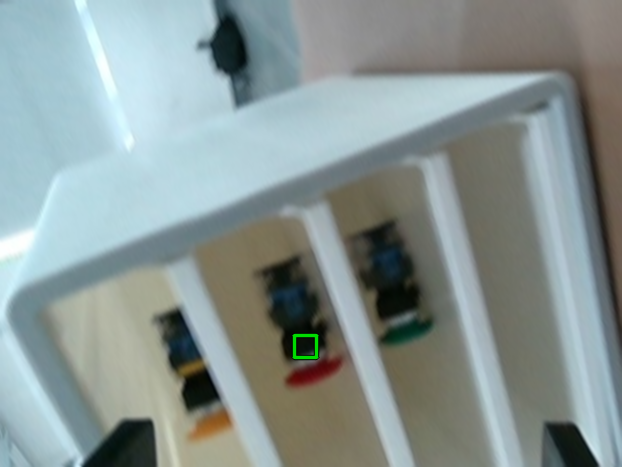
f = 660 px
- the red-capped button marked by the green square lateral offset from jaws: Left: 4.4cm
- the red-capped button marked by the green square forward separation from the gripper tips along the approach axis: 24.5cm
